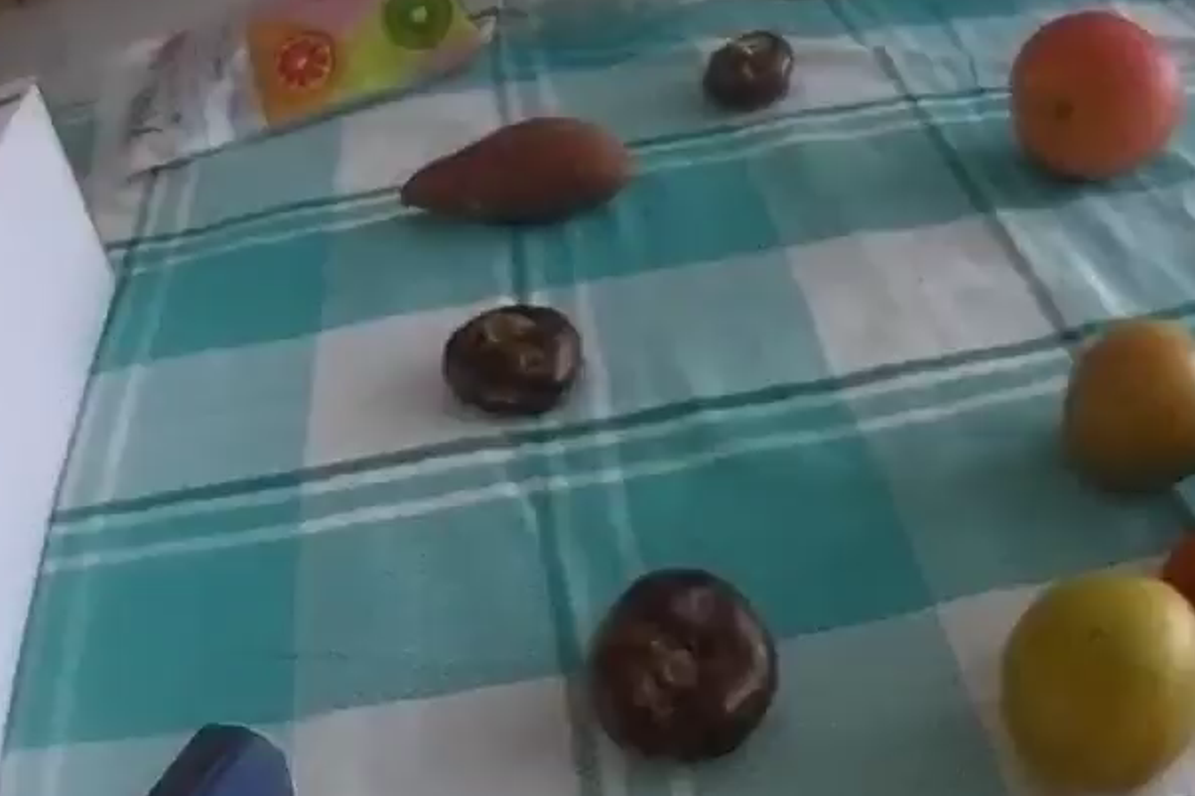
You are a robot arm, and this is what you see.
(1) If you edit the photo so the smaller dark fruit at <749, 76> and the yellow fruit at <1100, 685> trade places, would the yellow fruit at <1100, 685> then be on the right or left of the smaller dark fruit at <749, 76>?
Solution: left
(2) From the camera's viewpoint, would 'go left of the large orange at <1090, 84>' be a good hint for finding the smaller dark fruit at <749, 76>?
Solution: yes
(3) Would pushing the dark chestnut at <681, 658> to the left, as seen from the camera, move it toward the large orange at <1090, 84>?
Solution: no
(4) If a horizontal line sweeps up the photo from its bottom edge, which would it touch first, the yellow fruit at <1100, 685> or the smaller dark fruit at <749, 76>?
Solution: the yellow fruit
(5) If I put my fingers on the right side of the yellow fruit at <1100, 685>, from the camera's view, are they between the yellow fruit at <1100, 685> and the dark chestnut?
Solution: no
